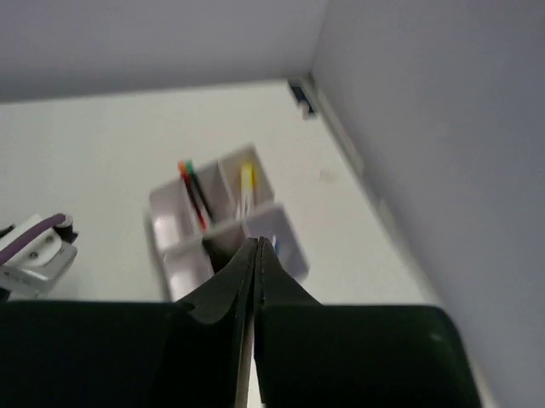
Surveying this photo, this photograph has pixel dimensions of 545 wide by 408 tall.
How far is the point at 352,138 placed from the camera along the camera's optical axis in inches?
27.17

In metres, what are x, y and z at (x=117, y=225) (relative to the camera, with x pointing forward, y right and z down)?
(0.494, -0.232, 0.025)

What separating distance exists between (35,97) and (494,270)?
830 mm

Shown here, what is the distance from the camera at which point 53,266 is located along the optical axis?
0.247 m

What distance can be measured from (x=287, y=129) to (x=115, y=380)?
66.1 cm

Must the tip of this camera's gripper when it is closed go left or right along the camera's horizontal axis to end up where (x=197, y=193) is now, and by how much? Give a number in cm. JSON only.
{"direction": "left", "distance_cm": 9.5}

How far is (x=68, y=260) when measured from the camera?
25.8 cm

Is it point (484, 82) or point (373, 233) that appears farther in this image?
point (373, 233)

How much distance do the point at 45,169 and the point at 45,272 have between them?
0.360 meters

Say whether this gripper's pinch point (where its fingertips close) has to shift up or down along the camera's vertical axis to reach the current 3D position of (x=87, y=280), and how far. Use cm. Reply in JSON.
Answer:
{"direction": "down", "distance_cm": 8.0}

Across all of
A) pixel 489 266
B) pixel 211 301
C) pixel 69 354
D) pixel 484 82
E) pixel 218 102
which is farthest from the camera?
pixel 218 102

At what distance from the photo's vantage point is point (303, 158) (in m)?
0.632

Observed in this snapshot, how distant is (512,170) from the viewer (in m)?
0.389

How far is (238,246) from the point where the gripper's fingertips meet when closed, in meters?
0.306

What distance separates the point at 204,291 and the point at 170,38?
0.665m

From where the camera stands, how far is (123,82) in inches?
26.40

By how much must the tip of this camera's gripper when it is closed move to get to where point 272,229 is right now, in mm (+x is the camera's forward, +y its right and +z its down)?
(276, 5, 10)

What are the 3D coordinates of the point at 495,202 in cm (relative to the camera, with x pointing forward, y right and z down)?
(41.6, 28.0, -0.8)

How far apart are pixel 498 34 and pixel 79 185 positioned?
60.0 centimetres

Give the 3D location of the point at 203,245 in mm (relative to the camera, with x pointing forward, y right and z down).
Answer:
(402, -83, 44)

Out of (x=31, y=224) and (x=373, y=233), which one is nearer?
(x=31, y=224)

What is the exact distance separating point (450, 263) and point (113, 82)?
697mm

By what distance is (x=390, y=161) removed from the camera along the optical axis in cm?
59.3

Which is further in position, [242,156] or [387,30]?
[387,30]

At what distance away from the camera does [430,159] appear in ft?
1.658

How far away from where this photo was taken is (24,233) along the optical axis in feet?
0.774

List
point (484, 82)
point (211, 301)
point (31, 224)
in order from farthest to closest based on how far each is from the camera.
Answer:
point (484, 82)
point (31, 224)
point (211, 301)
